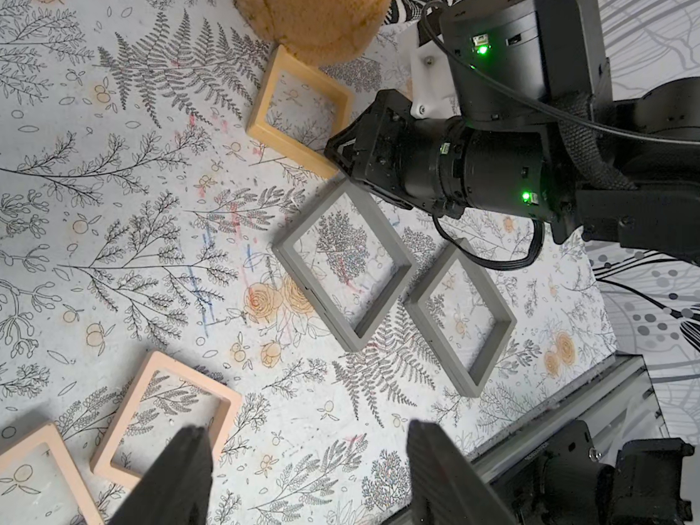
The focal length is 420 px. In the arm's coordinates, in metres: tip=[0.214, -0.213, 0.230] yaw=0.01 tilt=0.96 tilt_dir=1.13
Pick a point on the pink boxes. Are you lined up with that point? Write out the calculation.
Pink boxes: at (160, 364)
Spot straight below the gripper: (126, 396)
Gap right in the image: about 0.017 m
Gap up in the image: about 0.017 m
Image right, in the arm's axes = (cos(yaw), sin(yaw)) = (cos(0.01), sin(0.01)) = (1.000, 0.010)
Image up, in the arm's axes = (-sin(yaw), cos(yaw)) = (-0.010, 1.000)
Move = gap right * image right + gap up * image up = 0.017 * (1.000, 0.010) + 0.017 * (-0.010, 1.000) = (0.017, 0.017) m
Target = tip + move = (0.214, -0.213) + (0.017, 0.017) = (0.231, -0.196) m
Length of the move = sqrt(0.017^2 + 0.017^2) = 0.024 m
Lined up (within 0.02 m)? 0.024 >= 0.02, so no
